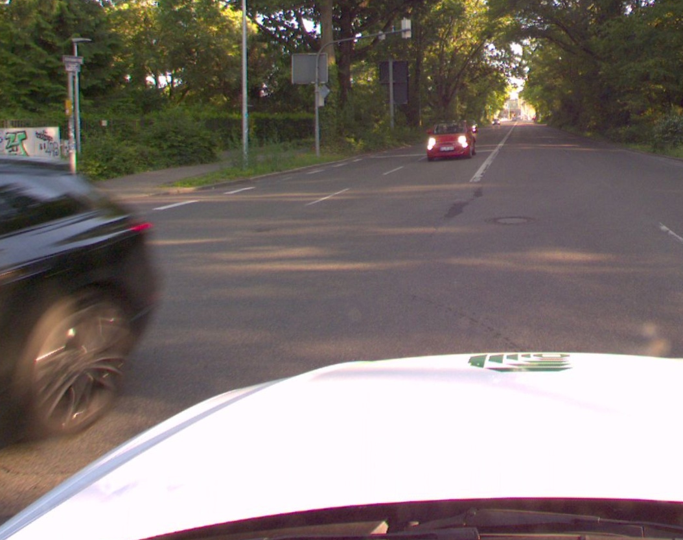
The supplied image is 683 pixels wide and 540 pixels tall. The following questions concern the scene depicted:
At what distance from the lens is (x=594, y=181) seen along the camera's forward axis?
13628mm

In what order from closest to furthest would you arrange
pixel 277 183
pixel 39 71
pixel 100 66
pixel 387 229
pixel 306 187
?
pixel 387 229
pixel 306 187
pixel 277 183
pixel 39 71
pixel 100 66

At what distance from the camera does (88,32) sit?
95.2 ft

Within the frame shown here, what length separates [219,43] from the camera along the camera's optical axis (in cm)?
4661

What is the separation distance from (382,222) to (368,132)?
24.7 metres

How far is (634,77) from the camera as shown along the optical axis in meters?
28.9

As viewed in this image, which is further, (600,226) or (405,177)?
(405,177)

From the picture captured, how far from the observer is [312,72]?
27033 mm

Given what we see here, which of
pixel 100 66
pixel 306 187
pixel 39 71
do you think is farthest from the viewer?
pixel 100 66

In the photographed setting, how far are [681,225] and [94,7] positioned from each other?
1123 inches

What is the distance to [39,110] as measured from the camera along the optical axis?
88.5ft

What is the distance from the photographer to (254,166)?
882 inches

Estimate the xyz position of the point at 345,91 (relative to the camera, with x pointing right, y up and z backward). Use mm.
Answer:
(105, 9281, -33880)

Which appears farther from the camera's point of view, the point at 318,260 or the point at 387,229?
the point at 387,229

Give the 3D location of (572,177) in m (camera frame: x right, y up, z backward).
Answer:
(5.60, 2.04, -14.70)

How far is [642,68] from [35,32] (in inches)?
1008

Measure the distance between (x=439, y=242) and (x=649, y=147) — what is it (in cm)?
2063

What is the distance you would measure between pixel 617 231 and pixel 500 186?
18.5 ft

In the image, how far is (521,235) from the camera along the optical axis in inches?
307

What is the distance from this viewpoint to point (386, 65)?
43282 millimetres

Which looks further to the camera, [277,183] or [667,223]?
[277,183]

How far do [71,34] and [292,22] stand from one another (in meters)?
9.98

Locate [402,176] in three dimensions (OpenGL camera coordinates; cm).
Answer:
(166, 246, -1768)
